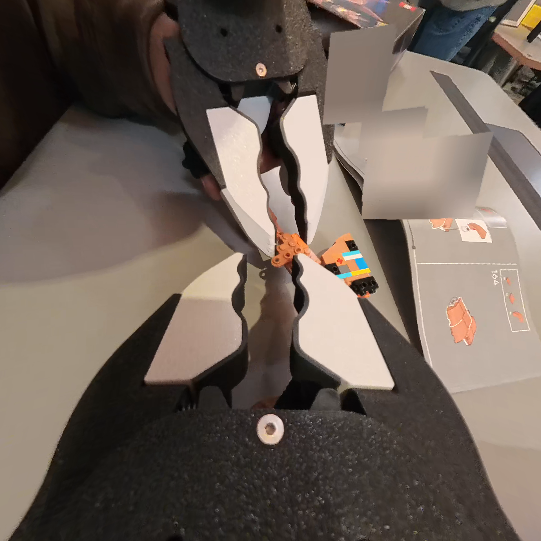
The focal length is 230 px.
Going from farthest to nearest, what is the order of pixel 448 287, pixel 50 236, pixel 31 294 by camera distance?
pixel 448 287, pixel 50 236, pixel 31 294

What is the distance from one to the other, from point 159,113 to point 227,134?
0.12 m

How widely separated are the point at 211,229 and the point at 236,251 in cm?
3.1

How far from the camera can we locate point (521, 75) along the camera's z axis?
132.28 inches

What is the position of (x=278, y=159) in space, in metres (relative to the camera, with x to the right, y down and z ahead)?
(0.007, -0.089, 0.183)

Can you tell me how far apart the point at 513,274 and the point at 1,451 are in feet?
1.24

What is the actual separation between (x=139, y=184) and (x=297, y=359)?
214mm

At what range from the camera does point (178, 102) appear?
11.7cm

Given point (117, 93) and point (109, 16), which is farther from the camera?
point (117, 93)

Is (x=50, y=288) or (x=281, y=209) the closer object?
(x=50, y=288)

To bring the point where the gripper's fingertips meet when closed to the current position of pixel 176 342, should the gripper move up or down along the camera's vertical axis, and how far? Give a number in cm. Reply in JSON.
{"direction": "down", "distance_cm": 3.2}

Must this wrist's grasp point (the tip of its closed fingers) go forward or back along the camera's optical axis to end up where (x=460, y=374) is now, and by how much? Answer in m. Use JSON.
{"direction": "forward", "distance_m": 0.029}

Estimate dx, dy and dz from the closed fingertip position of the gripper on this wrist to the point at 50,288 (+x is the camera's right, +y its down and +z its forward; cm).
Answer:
(-14.7, 2.0, 0.7)

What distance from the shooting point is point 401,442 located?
0.159 feet

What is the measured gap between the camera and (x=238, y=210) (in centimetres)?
13.9

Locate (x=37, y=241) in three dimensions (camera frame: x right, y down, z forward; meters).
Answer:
(-0.169, -0.021, 0.165)

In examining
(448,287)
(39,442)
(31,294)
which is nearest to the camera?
(39,442)

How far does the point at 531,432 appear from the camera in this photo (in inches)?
6.55

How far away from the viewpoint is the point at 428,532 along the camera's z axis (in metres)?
0.04

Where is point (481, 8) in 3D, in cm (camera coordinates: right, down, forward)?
(90.6, -112.5, 97.4)

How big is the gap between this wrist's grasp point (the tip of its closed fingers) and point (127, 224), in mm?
126

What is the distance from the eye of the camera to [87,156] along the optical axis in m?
0.21

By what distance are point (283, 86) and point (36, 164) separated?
0.717 feet

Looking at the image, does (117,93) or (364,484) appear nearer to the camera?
(364,484)

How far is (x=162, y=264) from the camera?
0.17 metres

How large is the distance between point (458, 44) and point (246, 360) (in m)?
1.65

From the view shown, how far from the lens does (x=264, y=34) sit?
0.392ft
